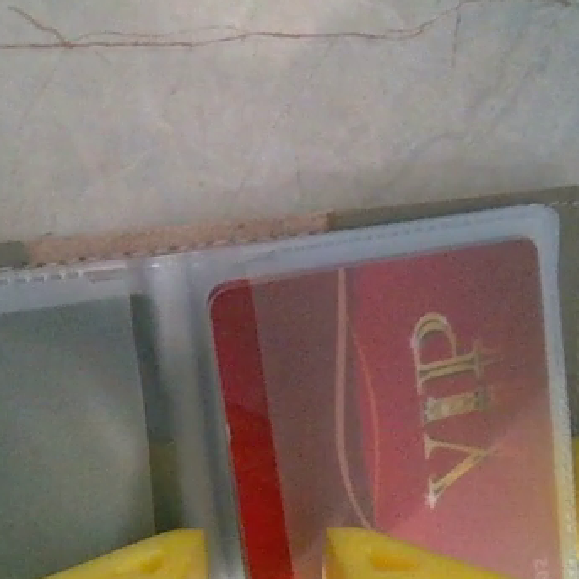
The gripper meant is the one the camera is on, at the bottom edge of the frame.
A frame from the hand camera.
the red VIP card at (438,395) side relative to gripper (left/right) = right
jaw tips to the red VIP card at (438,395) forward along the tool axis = 2 centimeters
